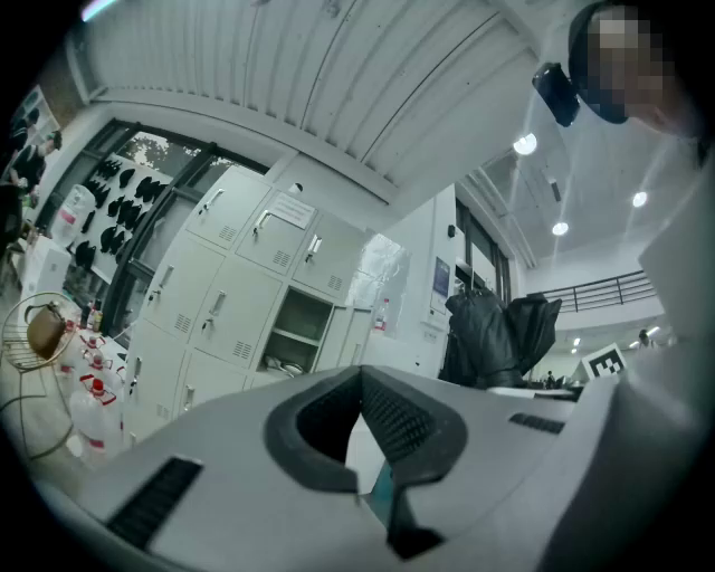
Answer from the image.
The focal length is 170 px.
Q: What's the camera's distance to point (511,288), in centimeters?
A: 454.1cm
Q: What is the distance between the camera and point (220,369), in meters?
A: 0.544m
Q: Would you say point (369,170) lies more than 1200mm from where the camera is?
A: yes
